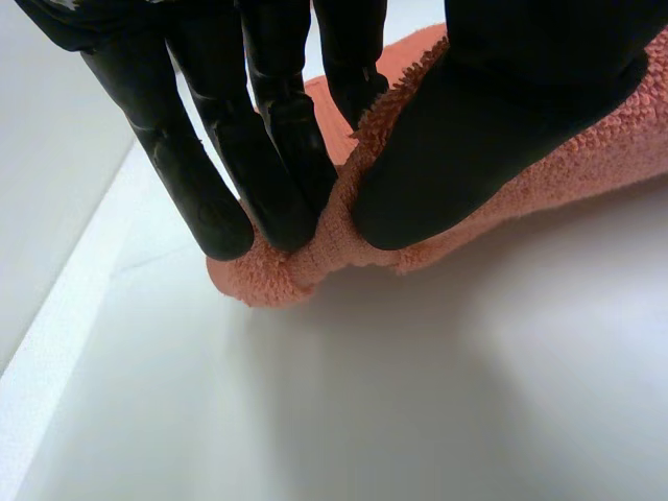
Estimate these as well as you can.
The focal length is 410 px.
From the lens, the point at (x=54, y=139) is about 39.2 cm away.
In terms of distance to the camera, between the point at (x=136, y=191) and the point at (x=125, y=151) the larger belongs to the point at (x=125, y=151).
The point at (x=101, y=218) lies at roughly 36.7 cm from the camera.
